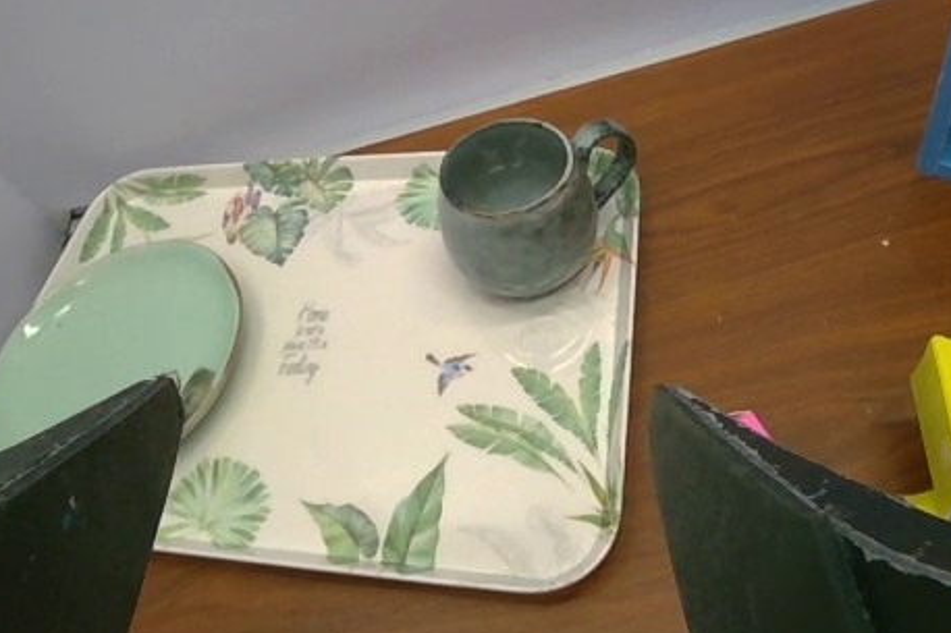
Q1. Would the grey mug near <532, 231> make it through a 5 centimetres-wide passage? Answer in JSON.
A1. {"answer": false}

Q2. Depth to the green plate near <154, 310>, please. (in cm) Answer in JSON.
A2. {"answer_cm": 57.7}

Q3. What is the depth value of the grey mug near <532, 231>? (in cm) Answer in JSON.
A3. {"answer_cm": 45.5}

